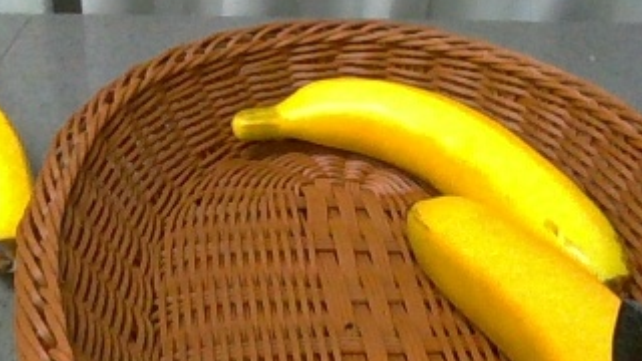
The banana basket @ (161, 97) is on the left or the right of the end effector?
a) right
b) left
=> b
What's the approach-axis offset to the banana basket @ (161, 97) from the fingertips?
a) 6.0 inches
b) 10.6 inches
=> b
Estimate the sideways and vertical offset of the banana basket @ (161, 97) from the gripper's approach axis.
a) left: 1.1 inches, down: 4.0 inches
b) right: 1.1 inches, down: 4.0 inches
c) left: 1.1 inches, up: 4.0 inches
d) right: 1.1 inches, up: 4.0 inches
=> a
